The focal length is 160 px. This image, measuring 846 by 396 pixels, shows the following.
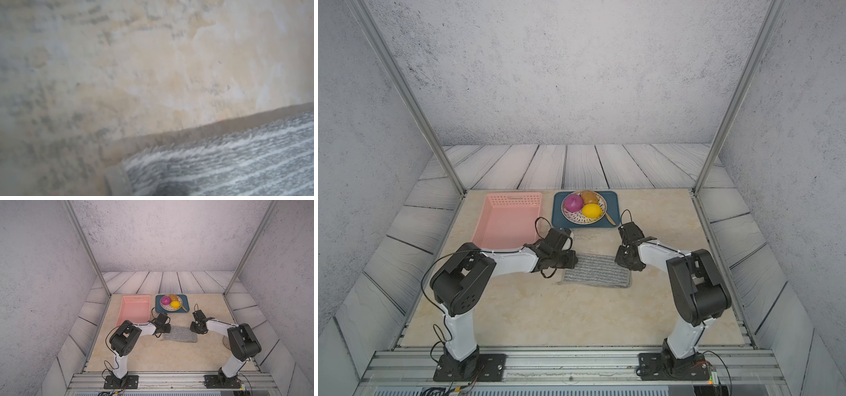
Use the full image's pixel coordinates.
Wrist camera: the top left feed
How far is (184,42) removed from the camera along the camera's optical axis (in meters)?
0.112

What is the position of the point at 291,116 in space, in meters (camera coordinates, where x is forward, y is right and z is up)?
(0.135, 0.121, -0.015)

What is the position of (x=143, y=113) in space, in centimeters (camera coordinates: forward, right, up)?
(9.6, -0.8, -0.9)

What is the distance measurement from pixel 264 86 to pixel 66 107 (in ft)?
0.473

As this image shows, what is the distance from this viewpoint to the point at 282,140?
0.396 ft

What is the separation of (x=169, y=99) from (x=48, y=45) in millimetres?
69

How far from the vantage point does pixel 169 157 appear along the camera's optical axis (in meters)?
0.094

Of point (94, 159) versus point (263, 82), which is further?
point (263, 82)

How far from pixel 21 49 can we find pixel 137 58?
0.055m

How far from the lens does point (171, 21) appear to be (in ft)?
0.361

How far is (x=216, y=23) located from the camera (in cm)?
12.2

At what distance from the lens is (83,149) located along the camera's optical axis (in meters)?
0.085

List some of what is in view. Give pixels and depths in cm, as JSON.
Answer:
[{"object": "square dishcloth", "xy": [260, 180], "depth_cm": 11.0}]

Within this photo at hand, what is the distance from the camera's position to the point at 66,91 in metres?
0.086

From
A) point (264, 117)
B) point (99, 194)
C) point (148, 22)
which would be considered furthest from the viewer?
point (264, 117)

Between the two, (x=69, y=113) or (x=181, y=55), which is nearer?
(x=69, y=113)

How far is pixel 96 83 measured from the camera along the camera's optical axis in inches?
3.59

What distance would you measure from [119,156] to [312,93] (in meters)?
0.192
